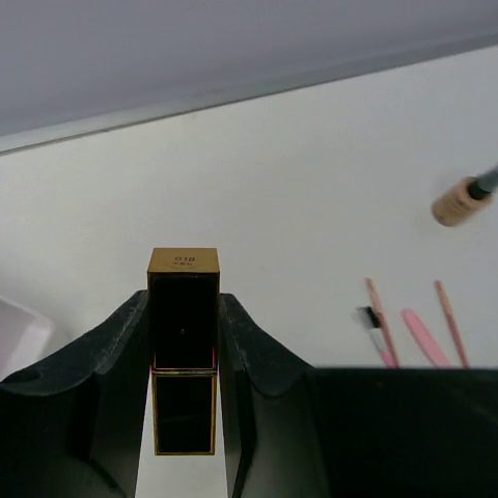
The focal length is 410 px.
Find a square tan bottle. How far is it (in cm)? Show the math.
Position in the image: (469, 196)
Endpoints: (465, 179), (484, 207)
Span in pixels = √((484 - 465)² + (207 - 179)²) = 34 px
True span ≈ 3.5 cm
Depth = focal length × true span / span in pixels = 410 × 3.5 / 34 = 42.2 cm
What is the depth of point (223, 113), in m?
0.50
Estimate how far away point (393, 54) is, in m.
0.57
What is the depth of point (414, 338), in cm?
41.4
